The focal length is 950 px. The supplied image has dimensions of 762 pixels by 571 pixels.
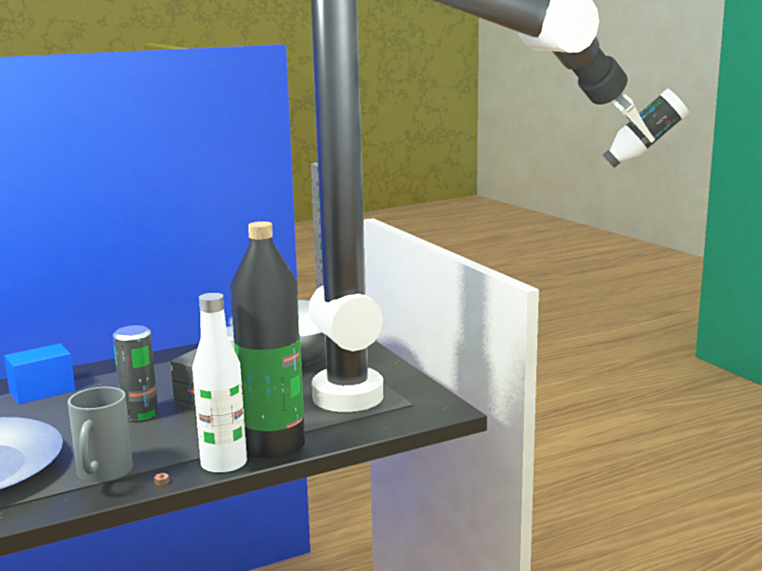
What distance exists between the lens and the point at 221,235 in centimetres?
193.5

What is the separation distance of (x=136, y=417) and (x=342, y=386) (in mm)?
302

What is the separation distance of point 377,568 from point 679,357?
5.785 feet

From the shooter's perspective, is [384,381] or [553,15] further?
[384,381]

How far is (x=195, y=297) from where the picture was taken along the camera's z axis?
1944 mm

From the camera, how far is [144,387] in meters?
1.370

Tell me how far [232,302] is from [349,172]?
248 millimetres

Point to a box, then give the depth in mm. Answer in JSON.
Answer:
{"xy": [39, 373], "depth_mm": 1460}

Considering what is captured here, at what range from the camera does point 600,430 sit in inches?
111.17

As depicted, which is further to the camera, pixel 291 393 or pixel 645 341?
pixel 645 341

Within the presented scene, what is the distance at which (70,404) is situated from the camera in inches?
47.22

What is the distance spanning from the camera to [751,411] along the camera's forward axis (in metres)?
2.928

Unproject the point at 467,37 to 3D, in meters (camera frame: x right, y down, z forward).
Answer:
(0.528, -1.519, 5.796)

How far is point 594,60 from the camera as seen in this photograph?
141.9 cm

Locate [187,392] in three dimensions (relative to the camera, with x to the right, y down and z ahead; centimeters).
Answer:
(-29.0, 16.1, 141.9)

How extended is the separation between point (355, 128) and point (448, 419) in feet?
1.436

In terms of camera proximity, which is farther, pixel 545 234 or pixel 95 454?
pixel 545 234

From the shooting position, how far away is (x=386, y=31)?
550.0 centimetres
